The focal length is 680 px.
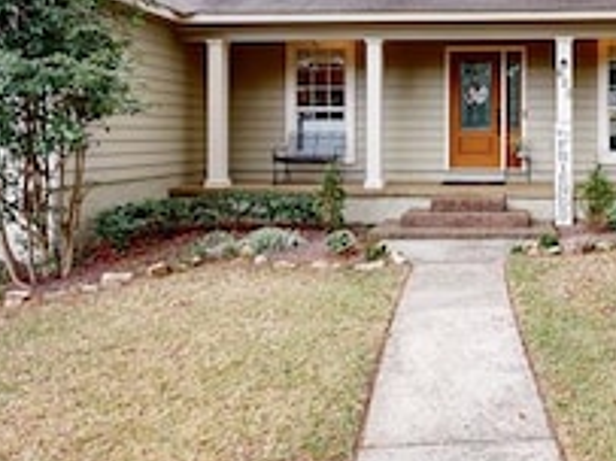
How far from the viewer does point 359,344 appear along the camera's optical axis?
4.60 m

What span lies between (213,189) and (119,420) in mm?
5776

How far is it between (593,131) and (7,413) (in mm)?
7642

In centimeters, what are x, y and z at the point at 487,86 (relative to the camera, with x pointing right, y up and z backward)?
(269, 213, -959)

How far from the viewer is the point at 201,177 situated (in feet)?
35.0

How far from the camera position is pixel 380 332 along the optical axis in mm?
4832

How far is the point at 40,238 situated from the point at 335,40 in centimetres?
448

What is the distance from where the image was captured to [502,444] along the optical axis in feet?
10.7

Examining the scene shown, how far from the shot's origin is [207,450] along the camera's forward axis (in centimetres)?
348

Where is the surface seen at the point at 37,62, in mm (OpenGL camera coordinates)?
(-2062, 1441, -6202)

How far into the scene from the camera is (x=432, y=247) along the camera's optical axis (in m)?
7.36

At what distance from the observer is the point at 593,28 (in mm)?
7851

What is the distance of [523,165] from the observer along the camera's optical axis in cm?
950

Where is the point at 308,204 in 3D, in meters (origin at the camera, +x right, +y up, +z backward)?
(0.13, 0.37, -8.62)

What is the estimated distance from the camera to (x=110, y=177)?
8.51 m

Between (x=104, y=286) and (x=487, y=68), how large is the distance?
5.79 metres

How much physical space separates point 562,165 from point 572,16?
1864mm
